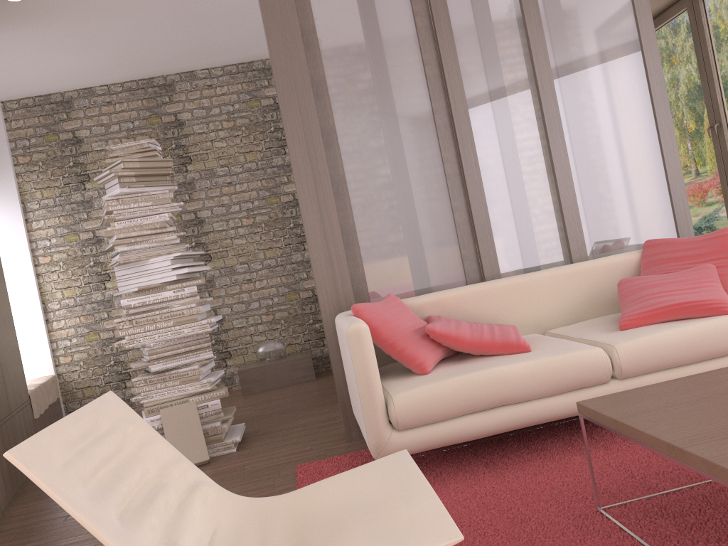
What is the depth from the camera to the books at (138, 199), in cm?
416.5
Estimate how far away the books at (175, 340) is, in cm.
416.7
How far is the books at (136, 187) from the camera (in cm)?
421.1
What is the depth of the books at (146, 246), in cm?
419.2
